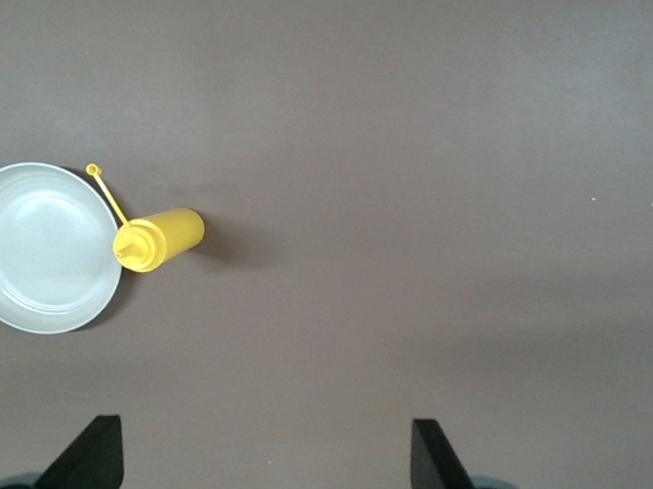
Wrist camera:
**Find the depth of the point at <460, 308>.**
578 millimetres

**Find the depth of the point at <198, 356>.**
590 millimetres

**Find the depth of the point at <274, 141>.**
552 millimetres

**Find the depth of the point at <55, 360>.**
594 millimetres

